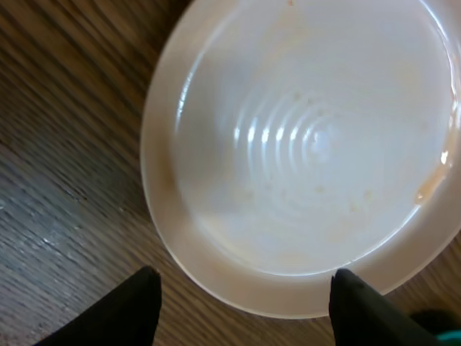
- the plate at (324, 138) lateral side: Right
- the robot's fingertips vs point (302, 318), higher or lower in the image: Higher
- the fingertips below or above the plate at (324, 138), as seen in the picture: Below
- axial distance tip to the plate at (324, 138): 83mm
